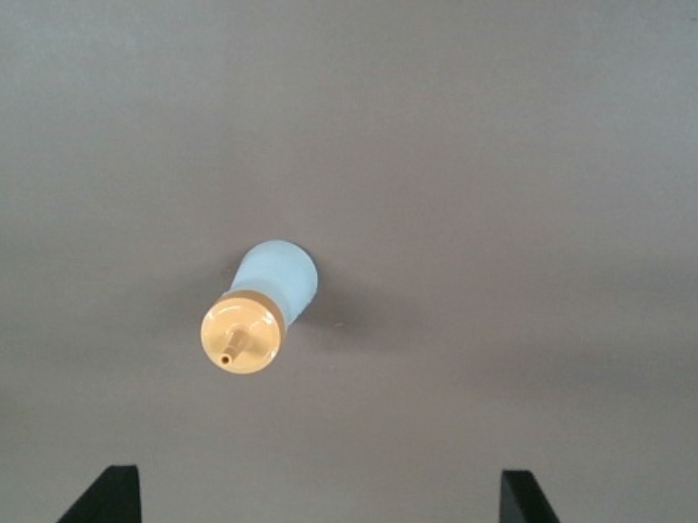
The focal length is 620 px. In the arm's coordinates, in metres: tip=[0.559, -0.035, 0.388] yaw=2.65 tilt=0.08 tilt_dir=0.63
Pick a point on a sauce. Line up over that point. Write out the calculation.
Sauce: at (259, 308)
Where the gripper would land: (364, 243)
Offset right in the picture ≈ -0.064 m
Offset up in the picture ≈ -0.015 m
Picture right, in the arm's axes = (cos(yaw), sin(yaw)) = (cos(2.65), sin(2.65)) = (-0.882, 0.472)
Picture up, in the arm's axes = (-sin(yaw), cos(yaw)) = (-0.472, -0.882)
Move = offset right * picture right + offset up * picture up = -0.064 * (-0.882, 0.472) + (-0.015) * (-0.472, -0.882) = (0.064, -0.017) m
Goal = tip + move = (0.559, -0.035) + (0.064, -0.017) = (0.623, -0.052) m
Distance to move = sqrt(0.064^2 + (-0.017)^2) = 0.066 m
Lined up before the move (within 0.02 m)? 0.066 >= 0.02, so no
